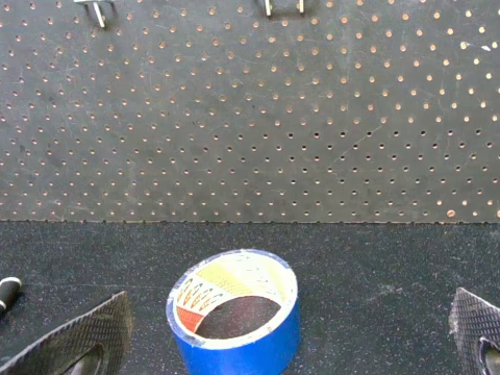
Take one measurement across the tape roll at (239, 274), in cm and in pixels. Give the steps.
Real span ≈ 9.0 cm
Edge pixels: (167, 312), (298, 310)
Span in pixels = √((298 − 167)² + (312 − 310)²) = 131 px
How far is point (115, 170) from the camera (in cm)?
37.8
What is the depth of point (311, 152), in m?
0.34
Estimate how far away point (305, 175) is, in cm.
35.8
